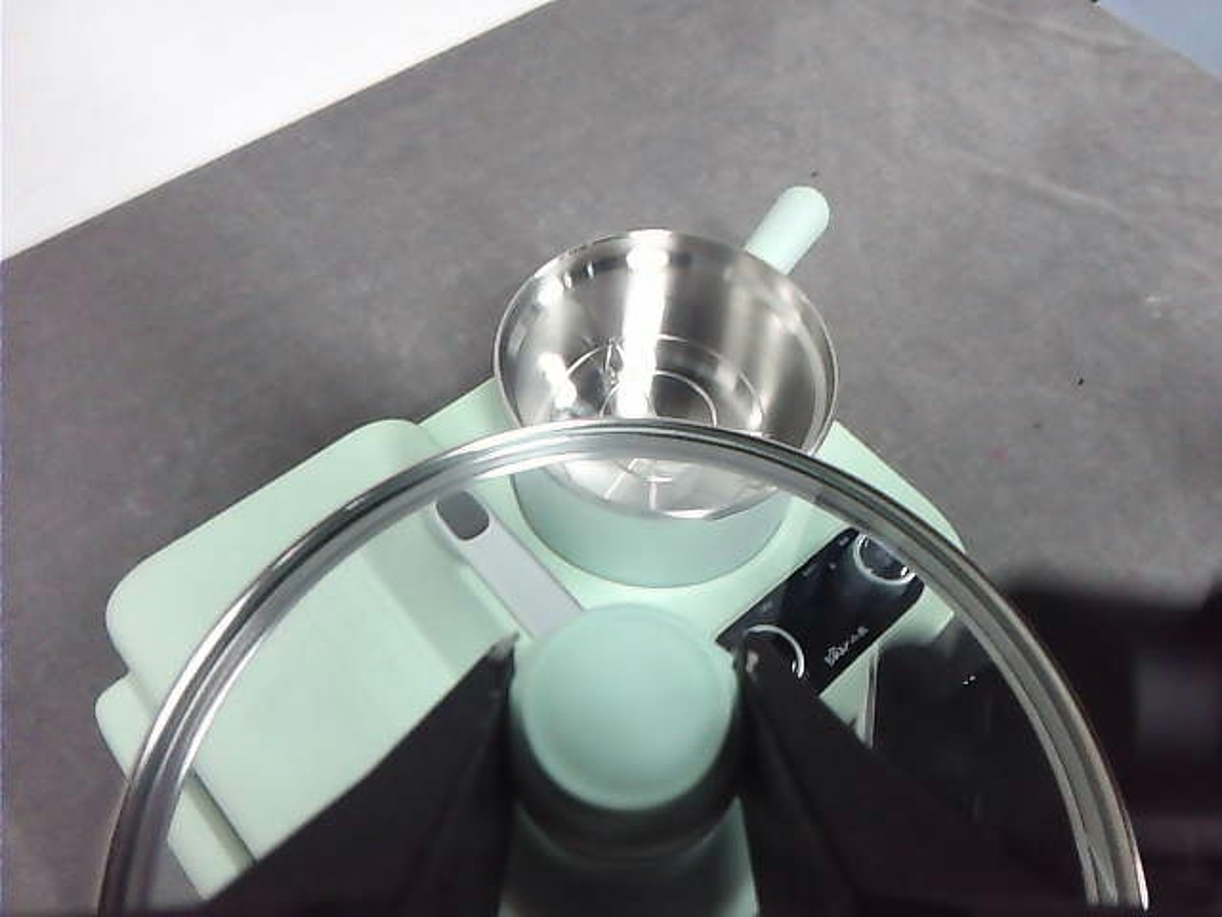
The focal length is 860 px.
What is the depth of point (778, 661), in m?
0.111
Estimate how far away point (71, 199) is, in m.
0.584
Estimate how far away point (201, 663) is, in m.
0.147
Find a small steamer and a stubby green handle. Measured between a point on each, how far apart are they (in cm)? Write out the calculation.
Small steamer: pixel (669, 365), depth ≈ 43.7 cm
Stubby green handle: pixel (787, 224), depth ≈ 47.1 cm
Difference across the image ≈ 10.4 cm
Depth difference = 47.1 - 43.7 = 3.4 cm
Straight-line distance = sqrt(difference across the image^2 + depth difference^2) = sqrt(10.4^2 + 3.4^2) = 10.9 cm
